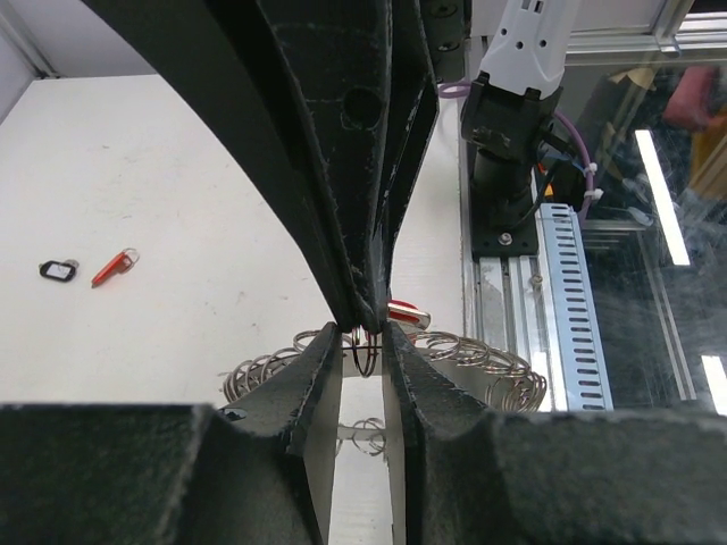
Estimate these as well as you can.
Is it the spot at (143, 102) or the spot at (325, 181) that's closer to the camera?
The spot at (325, 181).
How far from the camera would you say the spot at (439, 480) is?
About 50mm.
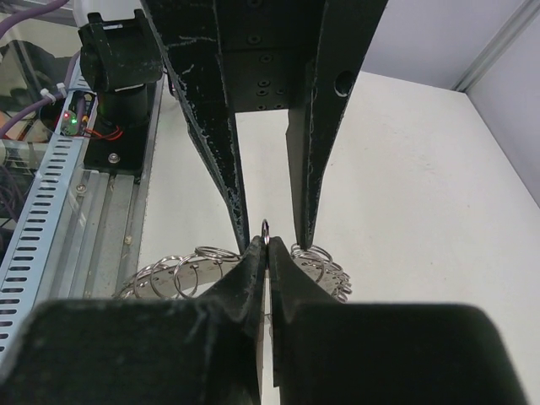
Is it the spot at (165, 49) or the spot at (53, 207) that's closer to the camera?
The spot at (165, 49).
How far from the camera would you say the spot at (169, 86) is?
About 502mm.
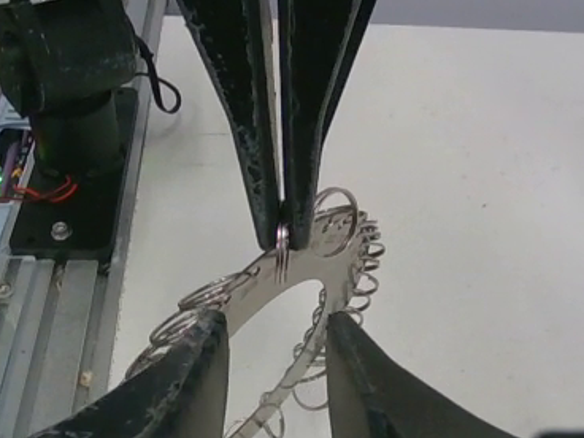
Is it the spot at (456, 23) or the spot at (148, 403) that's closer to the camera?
The spot at (148, 403).
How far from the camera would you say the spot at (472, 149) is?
About 543mm.
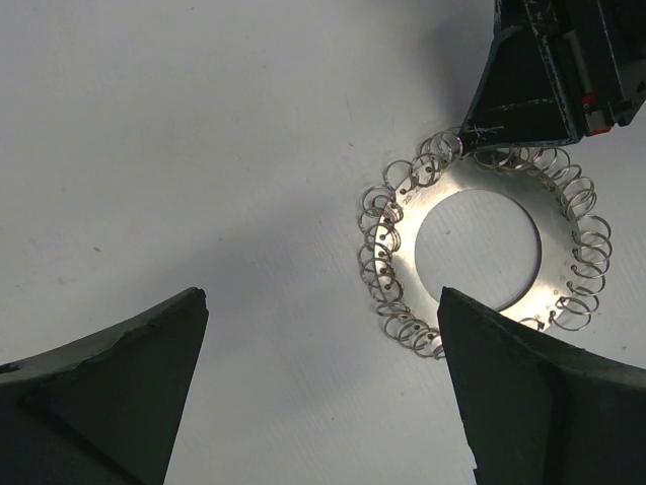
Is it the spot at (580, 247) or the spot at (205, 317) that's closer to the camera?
The spot at (205, 317).
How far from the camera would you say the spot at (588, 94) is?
About 176mm.
